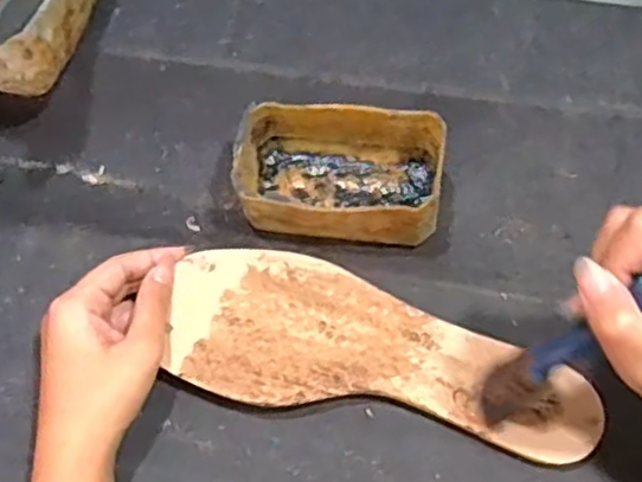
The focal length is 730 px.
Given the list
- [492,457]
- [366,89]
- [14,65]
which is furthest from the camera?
[366,89]

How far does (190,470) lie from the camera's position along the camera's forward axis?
398 mm

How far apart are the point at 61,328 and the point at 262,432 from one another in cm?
11.8

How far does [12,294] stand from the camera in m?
0.441

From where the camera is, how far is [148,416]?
1.347ft

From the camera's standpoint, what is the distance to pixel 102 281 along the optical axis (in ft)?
1.288

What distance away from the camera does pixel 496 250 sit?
473 mm

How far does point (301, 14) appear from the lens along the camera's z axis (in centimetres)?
53.0

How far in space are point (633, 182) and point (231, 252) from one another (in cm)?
26.4

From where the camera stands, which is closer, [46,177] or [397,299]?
[397,299]

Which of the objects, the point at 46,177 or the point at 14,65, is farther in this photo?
the point at 46,177

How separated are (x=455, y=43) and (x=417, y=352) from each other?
22.8cm

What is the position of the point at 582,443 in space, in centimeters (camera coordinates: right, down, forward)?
(13.3, 10.2, 37.9)

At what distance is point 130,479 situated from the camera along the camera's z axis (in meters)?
0.396

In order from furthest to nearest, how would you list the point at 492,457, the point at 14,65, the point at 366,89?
the point at 366,89
the point at 14,65
the point at 492,457

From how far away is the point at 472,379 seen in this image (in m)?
0.395

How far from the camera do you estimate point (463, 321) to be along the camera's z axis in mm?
417

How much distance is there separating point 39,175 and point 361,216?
0.241 metres

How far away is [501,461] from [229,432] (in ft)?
0.474

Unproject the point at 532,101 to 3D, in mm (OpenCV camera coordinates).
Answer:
(143, -94, 485)

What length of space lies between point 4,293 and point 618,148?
0.395m

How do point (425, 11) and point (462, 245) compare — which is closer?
point (462, 245)

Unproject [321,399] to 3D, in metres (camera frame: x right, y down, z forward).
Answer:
(0.001, 0.082, 0.395)
